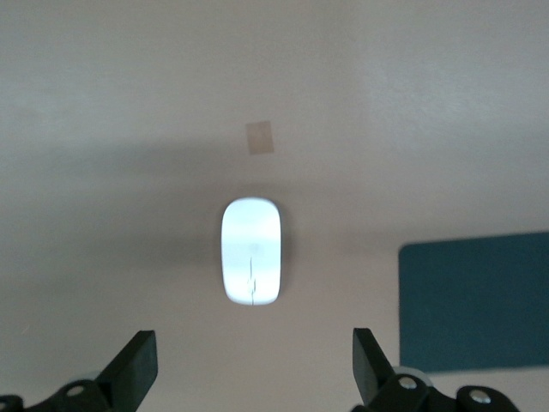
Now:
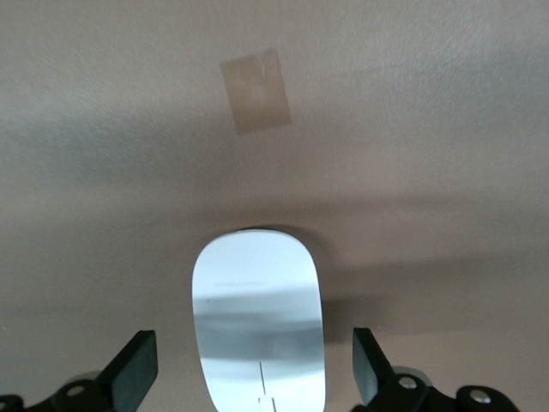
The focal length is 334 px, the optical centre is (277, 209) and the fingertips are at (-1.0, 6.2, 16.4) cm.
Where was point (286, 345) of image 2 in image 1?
[264, 252]
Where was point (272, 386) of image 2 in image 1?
[253, 276]
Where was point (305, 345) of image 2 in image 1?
[273, 254]
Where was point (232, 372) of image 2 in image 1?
[237, 262]
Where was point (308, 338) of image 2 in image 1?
[273, 251]
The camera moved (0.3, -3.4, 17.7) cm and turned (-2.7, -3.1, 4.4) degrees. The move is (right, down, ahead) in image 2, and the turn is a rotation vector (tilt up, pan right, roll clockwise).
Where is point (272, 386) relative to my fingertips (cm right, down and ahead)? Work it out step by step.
Match in image 1: (253, 276)
Lens distortion: small
With the camera's turn undone = (253, 276) rotated by (2.7, 3.1, -4.4) degrees = (276, 261)
Shift in y = 261 - 386 = -125 px
Pixels from centre = 261 - 209 = 52 px
Depth = (focal length * move down - pixels from centre * move ahead) / shift = (334 * (-3.4) - 52 * 17.7) / (-125) = (-1135.6 - 920.4) / (-125) = -2056 / (-125) = 16.4 cm
Right of the camera = (x - centre x) * depth / focal length = (272 - 277) * 16.4 / 334 = -0.2 cm
Down from the camera = (y - centre y) * depth / focal length = (386 - 209) * 16.4 / 334 = 8.7 cm
Offset = (right, down, depth) - fingertips = (-0.2, 8.7, 16.4) - (-1.0, 6.2, 16.4) = (0.8, 2.5, 0.0) cm
Is that point where the fingertips would close? no
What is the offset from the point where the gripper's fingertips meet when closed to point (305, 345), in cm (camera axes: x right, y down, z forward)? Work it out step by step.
Match in image 1: (273, 254)
Lens distortion: small
With the camera's turn undone = (273, 254) rotated by (2.7, 3.1, -4.4) degrees = (294, 238)
Shift in y = 238 - 345 = -107 px
Pixels from centre = 238 - 209 = 29 px
Depth = (focal length * move down - pixels from centre * move ahead) / shift = (334 * (-3.4) - 29 * 17.7) / (-107) = (-1135.6 - 513.3) / (-107) = -1648.9 / (-107) = 15.4 cm
Right of the camera = (x - centre x) * depth / focal length = (305 - 277) * 15.4 / 334 = 1.3 cm
Down from the camera = (y - centre y) * depth / focal length = (345 - 209) * 15.4 / 334 = 6.3 cm
Offset = (right, down, depth) - fingertips = (1.3, 6.3, 15.4) - (-1.0, 6.2, 16.4) = (2.3, 0.1, -1.0) cm
Is that point where the fingertips would close? maybe
